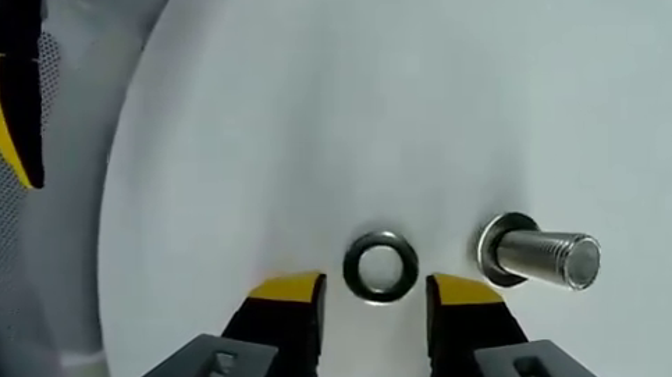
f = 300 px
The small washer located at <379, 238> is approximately 3.5 cm in width.
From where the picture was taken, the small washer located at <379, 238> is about 13.3 cm away.
